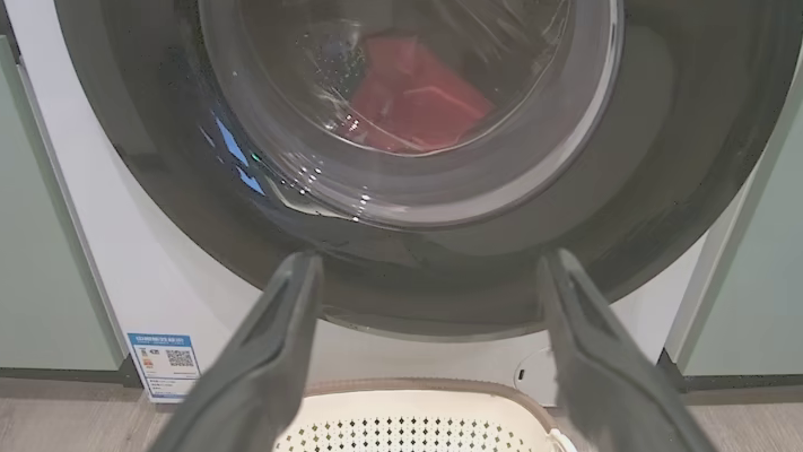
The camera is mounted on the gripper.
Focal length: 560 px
Can you estimate how wide the red clothes actually is? Roughly is fine. Reply in plain English. -> Width-wise, the red clothes comes in at 10 cm.
Checking: how far is the red clothes from my camera right now? Roughly is fine. Reply in plain English. -> The camera's distance to the red clothes comes out to 48 cm.
